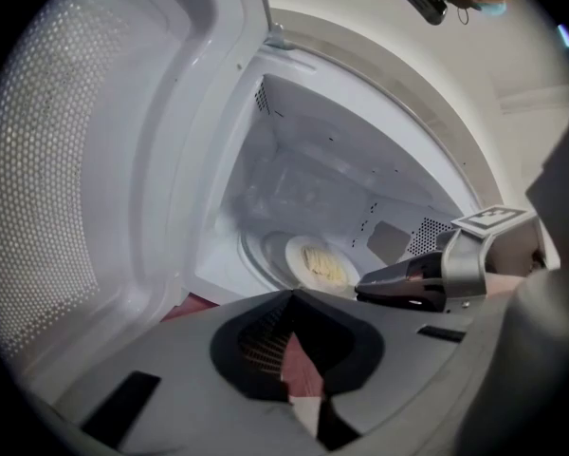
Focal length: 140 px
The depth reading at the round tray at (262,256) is 17.8 cm.
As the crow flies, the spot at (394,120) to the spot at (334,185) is 25.9 cm.
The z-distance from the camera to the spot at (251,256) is 17.0 cm.
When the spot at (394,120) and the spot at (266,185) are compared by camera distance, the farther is the spot at (266,185).
